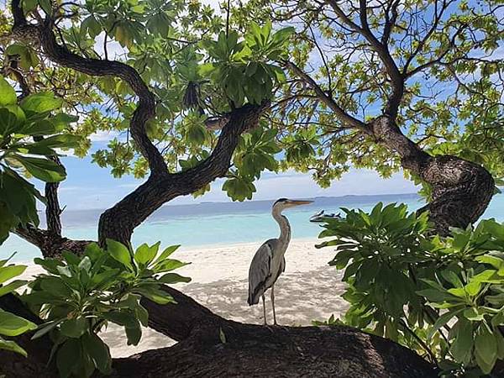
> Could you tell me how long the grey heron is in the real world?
80 cm
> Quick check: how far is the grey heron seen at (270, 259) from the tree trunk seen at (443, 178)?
128 cm
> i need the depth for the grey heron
359 cm
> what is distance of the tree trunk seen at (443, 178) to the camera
379 cm
